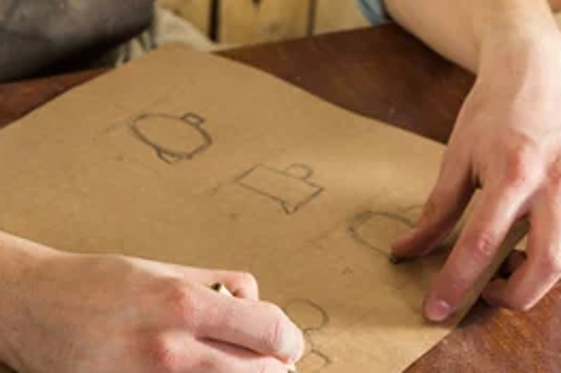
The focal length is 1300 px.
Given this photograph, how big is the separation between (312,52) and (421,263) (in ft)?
1.18

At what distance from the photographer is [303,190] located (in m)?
1.07

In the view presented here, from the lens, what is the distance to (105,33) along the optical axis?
4.73ft

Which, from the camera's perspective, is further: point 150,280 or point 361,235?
point 361,235

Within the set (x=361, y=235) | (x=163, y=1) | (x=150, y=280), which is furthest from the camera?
(x=163, y=1)

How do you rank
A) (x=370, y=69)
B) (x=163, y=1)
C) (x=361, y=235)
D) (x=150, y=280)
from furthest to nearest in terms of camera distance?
(x=163, y=1)
(x=370, y=69)
(x=361, y=235)
(x=150, y=280)

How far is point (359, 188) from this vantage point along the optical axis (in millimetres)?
1083

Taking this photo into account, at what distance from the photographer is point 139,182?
3.52 ft

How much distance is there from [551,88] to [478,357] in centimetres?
27

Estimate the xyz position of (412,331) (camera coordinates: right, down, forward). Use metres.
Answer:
(0.10, 0.11, 0.94)

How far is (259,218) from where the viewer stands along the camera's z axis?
3.40ft

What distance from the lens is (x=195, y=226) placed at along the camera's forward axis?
102cm

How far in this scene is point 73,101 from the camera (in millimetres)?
1185

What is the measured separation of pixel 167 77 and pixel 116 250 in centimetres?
27

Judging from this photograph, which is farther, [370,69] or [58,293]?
[370,69]

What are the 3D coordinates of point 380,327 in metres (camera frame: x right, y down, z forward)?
(0.07, 0.10, 0.94)

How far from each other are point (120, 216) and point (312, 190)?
157 mm

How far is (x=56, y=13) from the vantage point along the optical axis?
1382 millimetres

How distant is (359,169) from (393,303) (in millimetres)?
181

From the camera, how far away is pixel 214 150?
3.67 feet

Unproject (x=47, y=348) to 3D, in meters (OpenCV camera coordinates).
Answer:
(-0.15, 0.10, 0.84)

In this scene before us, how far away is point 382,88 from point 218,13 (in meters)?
0.85
